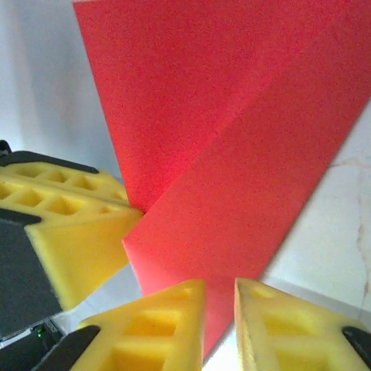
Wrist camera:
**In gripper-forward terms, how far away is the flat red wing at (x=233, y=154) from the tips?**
about 0.7 in

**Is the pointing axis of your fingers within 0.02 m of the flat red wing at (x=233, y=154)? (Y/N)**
N

